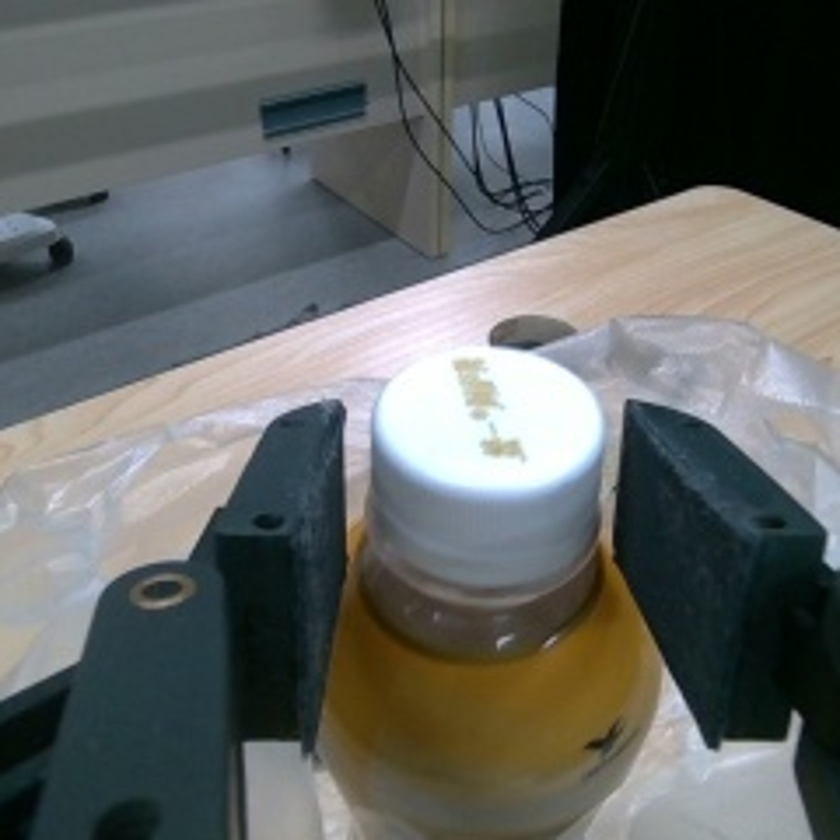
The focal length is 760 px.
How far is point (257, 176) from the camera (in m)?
2.085
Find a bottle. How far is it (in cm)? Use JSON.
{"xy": [491, 691], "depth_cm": 8.5}
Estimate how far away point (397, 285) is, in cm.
163.5
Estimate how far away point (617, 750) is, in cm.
8.9
